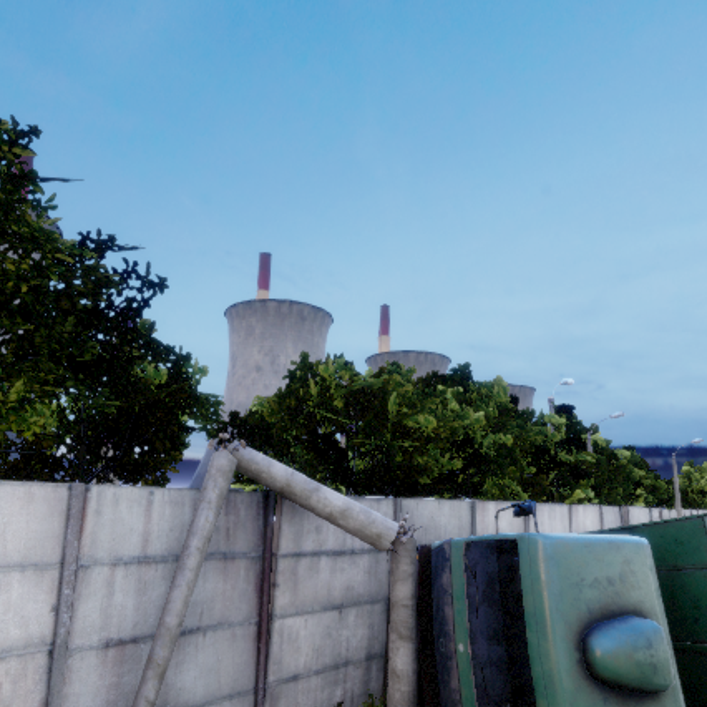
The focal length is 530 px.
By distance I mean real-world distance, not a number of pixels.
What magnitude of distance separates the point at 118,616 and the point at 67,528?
128 cm

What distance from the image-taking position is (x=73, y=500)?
6.10 meters

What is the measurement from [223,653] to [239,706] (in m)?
0.83

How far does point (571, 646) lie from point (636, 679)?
713 mm

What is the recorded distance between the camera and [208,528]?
690 centimetres

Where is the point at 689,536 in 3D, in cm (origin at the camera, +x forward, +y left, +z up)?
(730, -454, -254)

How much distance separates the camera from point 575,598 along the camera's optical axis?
643 cm

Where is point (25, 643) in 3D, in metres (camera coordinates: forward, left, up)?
(5.44, 3.63, -3.23)

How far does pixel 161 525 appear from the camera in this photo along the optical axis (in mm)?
6775

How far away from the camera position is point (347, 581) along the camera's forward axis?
8.86 metres

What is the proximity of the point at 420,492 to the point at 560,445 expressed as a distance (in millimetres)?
12114

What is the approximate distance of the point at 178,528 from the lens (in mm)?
6938

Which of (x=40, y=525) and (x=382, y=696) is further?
(x=382, y=696)

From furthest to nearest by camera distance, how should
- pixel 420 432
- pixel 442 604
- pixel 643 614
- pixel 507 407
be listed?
pixel 507 407 → pixel 420 432 → pixel 442 604 → pixel 643 614

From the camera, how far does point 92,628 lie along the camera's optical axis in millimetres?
5908

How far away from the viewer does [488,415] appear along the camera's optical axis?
53.4 feet

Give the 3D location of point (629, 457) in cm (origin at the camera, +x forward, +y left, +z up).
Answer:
(5775, -2932, -1149)

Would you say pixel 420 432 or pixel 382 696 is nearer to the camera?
pixel 382 696

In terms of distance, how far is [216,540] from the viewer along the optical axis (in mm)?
7328

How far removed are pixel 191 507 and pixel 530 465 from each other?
55.7 feet

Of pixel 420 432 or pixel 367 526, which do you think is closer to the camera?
pixel 367 526

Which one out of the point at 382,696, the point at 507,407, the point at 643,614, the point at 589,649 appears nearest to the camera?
the point at 589,649

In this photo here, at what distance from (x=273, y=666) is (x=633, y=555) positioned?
5275mm
